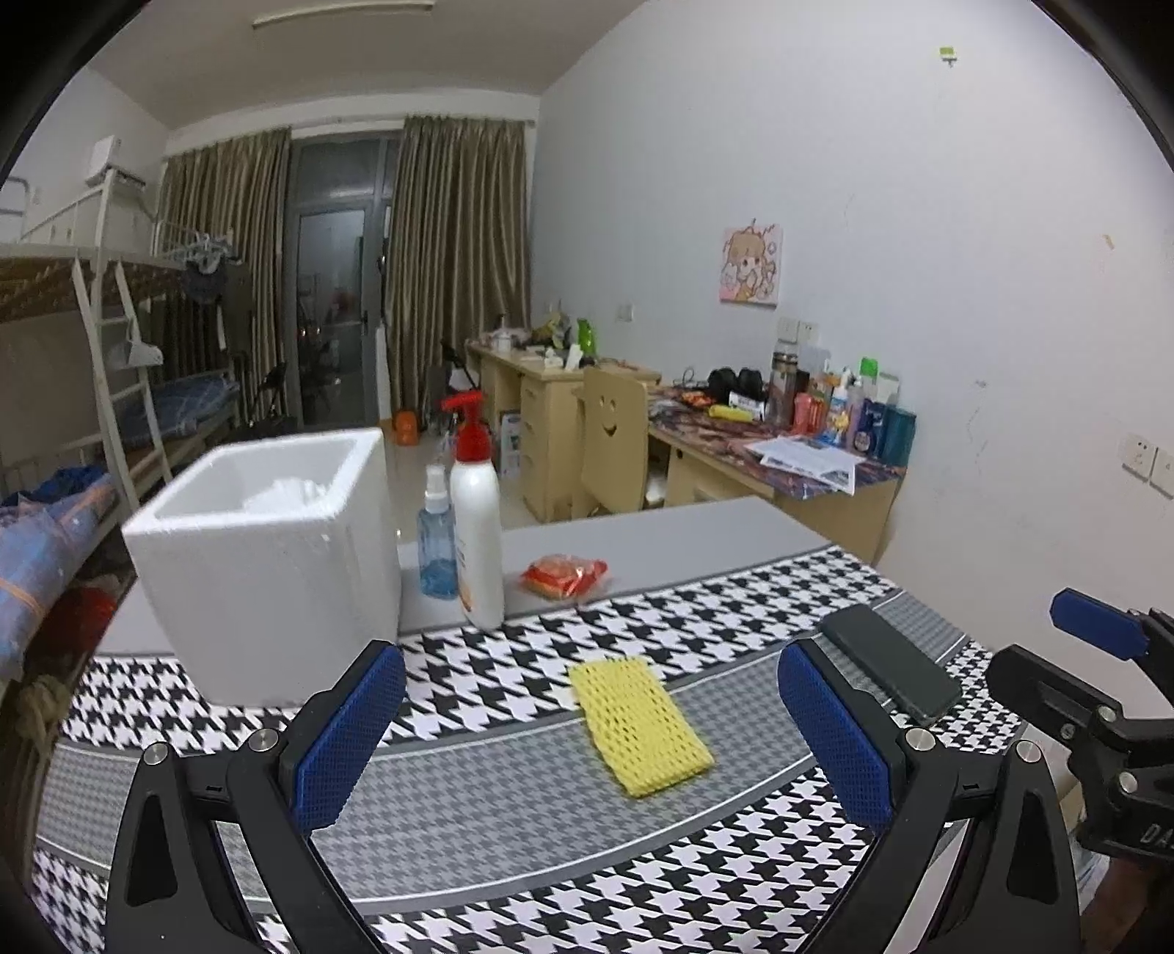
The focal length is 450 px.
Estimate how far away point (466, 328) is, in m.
3.428
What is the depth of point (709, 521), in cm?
61.1
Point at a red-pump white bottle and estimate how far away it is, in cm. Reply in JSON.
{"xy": [478, 536], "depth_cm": 34.2}
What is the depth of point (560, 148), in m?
2.574
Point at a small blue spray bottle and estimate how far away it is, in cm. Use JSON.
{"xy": [435, 544], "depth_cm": 39.8}
